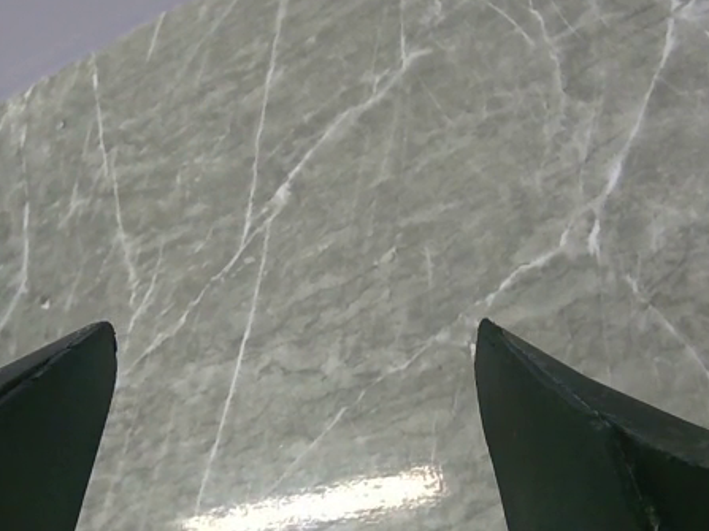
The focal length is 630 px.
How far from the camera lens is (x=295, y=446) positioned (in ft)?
1.239

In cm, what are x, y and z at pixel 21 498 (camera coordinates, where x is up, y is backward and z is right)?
(-3.9, -9.9, -5.5)

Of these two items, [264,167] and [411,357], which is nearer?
[411,357]

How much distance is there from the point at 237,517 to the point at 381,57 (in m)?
0.339

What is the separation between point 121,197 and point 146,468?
9.34 inches

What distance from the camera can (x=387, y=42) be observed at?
47.7 centimetres

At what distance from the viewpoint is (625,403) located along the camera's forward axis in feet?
0.324

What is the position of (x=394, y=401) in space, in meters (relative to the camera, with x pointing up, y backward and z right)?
(-0.079, -0.365, 0.023)

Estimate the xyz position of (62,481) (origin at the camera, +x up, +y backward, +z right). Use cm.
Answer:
(-4.1, -11.5, -5.6)

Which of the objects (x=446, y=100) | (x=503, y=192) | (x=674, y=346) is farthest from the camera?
(x=446, y=100)

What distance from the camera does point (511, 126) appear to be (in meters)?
0.406

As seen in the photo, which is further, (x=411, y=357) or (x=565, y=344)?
(x=411, y=357)

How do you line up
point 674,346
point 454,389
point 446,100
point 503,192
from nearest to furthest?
point 674,346
point 454,389
point 503,192
point 446,100

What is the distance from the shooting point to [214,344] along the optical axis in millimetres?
431

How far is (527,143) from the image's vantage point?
1.303 feet

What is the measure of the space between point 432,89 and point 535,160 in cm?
9.8

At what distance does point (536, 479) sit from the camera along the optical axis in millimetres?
108

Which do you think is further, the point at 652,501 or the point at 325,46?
the point at 325,46

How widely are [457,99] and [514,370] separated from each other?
0.340 m

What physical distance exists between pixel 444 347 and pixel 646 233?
0.126 metres

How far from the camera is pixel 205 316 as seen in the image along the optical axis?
44.3 cm

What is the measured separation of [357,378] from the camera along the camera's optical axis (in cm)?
38.0

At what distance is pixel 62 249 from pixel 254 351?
235mm
